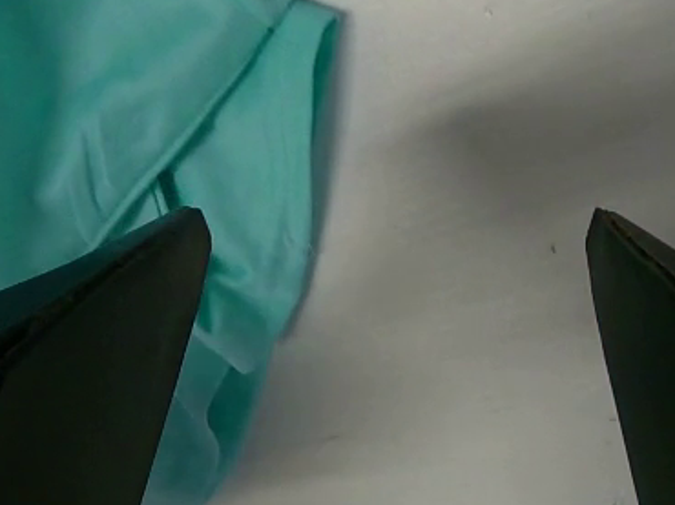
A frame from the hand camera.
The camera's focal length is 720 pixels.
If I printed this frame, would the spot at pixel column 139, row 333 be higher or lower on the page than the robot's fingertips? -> lower
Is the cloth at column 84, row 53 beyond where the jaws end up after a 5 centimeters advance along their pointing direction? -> yes
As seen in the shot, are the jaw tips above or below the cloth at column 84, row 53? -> below
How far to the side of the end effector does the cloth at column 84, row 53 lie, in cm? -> left 10.5 centimeters
